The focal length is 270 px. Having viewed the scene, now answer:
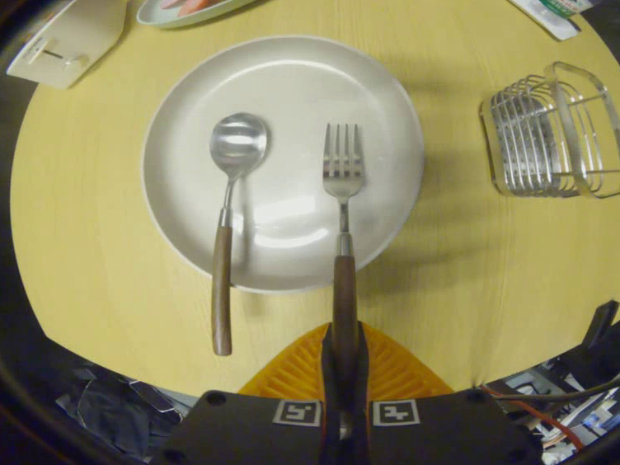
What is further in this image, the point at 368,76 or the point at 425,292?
the point at 425,292

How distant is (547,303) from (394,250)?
19.5cm

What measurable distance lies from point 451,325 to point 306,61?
28.6 cm

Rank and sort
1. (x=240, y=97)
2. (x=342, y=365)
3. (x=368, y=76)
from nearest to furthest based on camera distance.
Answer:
1. (x=342, y=365)
2. (x=368, y=76)
3. (x=240, y=97)

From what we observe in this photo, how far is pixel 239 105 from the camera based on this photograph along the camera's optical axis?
0.616 feet

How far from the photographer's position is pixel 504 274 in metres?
0.197

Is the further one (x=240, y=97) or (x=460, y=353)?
(x=460, y=353)

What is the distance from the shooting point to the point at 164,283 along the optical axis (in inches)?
8.81

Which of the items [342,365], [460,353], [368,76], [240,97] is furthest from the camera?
[460,353]

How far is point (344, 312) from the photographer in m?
0.124

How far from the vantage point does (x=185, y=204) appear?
19.8 centimetres

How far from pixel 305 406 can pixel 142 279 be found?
0.748 feet

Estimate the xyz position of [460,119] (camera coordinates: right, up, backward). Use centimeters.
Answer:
(12.4, 11.2, -18.5)

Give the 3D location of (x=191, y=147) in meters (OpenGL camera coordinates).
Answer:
(-0.098, 0.077, -0.193)

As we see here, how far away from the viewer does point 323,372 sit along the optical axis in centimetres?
9.3

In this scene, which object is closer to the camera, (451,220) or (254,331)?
(451,220)

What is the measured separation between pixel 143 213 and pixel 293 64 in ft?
0.634

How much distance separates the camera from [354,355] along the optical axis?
0.106 metres

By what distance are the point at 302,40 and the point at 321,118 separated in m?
0.076

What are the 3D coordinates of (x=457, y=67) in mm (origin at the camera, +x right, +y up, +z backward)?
(131, 179, -178)

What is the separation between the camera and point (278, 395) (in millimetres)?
79

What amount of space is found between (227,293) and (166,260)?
8.8 cm

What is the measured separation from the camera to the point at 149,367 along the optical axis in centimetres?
24.7
